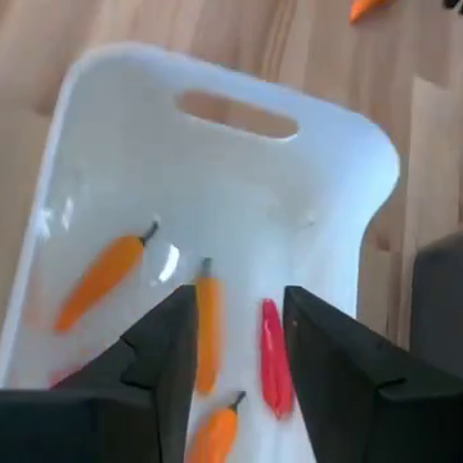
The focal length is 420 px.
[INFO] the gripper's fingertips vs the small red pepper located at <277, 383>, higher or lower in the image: higher
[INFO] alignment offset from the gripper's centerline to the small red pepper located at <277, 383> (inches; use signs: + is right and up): (1.0, -3.4)
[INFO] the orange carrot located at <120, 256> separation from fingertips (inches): 4.1
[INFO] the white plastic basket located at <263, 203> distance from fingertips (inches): 5.0
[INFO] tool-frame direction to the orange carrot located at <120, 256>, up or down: down
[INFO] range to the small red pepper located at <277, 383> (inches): 8.2
